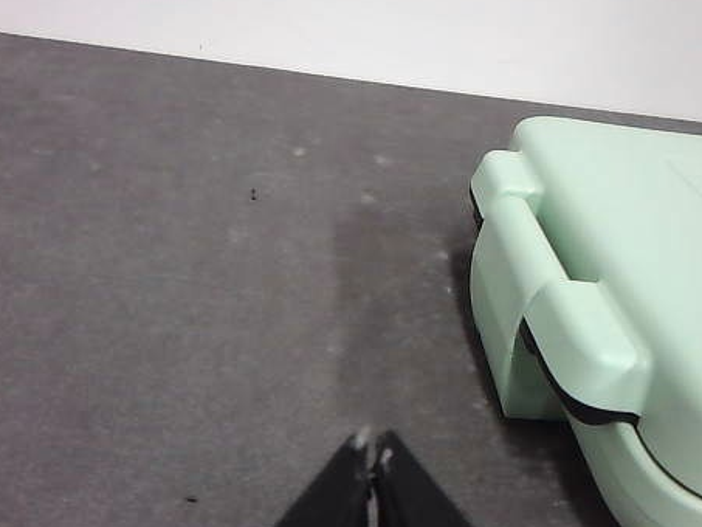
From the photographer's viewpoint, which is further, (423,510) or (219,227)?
(219,227)

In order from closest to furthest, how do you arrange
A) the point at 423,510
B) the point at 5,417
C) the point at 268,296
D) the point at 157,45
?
the point at 423,510
the point at 5,417
the point at 268,296
the point at 157,45

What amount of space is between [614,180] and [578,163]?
20mm

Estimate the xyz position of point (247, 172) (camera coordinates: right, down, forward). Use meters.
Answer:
(-0.070, -0.061, 0.482)

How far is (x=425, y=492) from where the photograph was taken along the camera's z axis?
9.5 centimetres

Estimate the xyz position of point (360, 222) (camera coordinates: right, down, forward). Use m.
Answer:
(0.006, -0.026, 0.444)

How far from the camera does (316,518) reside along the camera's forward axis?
0.293ft

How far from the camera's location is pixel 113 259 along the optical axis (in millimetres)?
370

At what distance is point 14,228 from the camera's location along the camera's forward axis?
15.06 inches

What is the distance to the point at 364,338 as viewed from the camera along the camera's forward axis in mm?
341

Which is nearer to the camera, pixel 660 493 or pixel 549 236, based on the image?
pixel 660 493

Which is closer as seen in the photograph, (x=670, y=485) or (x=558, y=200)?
(x=670, y=485)

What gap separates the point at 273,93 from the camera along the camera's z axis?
2.062 ft

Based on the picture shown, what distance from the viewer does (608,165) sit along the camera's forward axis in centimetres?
34.1

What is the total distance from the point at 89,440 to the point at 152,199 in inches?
7.87

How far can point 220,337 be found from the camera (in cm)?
32.7

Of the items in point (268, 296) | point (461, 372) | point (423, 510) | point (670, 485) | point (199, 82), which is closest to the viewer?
point (423, 510)

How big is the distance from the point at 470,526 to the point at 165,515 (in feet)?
0.601

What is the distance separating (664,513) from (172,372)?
19.6 centimetres

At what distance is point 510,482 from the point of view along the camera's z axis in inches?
10.75

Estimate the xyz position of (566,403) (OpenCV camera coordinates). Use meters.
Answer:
(0.072, 0.047, 0.232)

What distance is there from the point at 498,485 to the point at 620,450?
0.059 meters

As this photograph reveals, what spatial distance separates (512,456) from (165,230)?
9.02 inches
